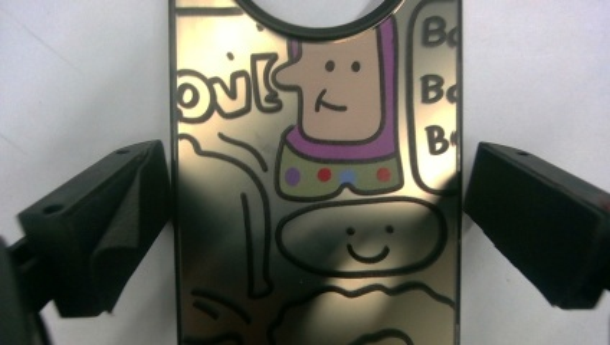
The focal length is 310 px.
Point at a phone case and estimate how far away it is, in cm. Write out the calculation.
Pixel: (317, 120)
Endpoints: (174, 172), (458, 172)
Apparent span = 458 - 174 = 284 px
Real span ≈ 7.5 cm
Distance = focal length * real span / apparent span = 310 * 7.5 / 284 = 8.2 cm
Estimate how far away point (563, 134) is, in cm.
10.0
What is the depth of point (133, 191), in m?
0.068
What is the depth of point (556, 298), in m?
0.063
